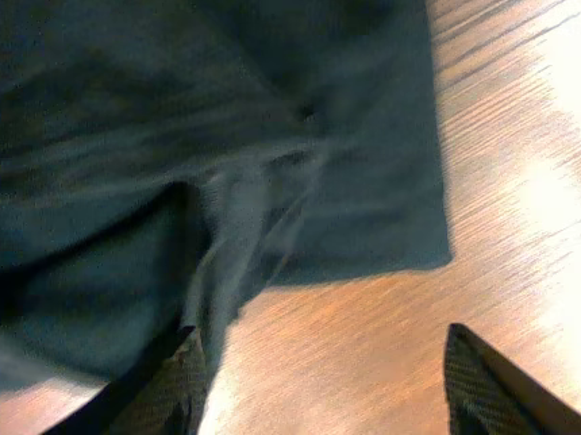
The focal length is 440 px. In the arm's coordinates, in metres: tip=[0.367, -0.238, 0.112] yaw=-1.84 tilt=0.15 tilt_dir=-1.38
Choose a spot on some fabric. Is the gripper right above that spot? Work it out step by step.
Fabric: pixel (168, 145)
Spot straight below the gripper: (294, 177)
Offset right in the image ~ -0.050 m
Offset up in the image ~ 0.019 m
Image right, in the arm's axes = (cos(yaw), sin(yaw)) = (cos(-1.84), sin(-1.84)) = (-0.266, -0.964)
Image up, in the arm's axes = (-sin(yaw), cos(yaw)) = (0.964, -0.266)
Move = offset right * image right + offset up * image up = -0.050 * (-0.266, -0.964) + 0.019 * (0.964, -0.266) = (0.032, 0.043) m
Target = tip + move = (0.367, -0.238) + (0.032, 0.043) = (0.399, -0.195) m
Distance to move = sqrt(0.032**2 + 0.043**2) = 0.054 m
Lined up (within 0.02 m)? 0.054 >= 0.02, so no
